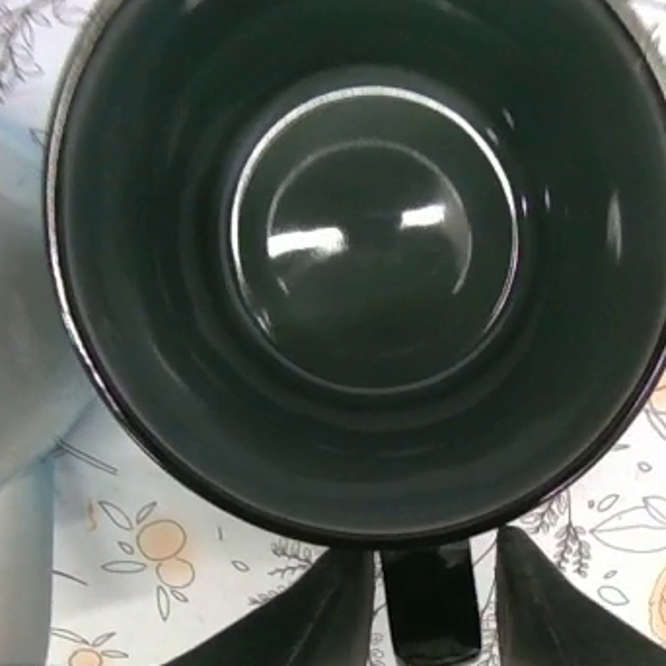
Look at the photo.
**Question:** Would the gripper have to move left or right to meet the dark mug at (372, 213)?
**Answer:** Left.

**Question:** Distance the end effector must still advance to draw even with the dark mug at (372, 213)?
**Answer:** Approx. 0.035 m.

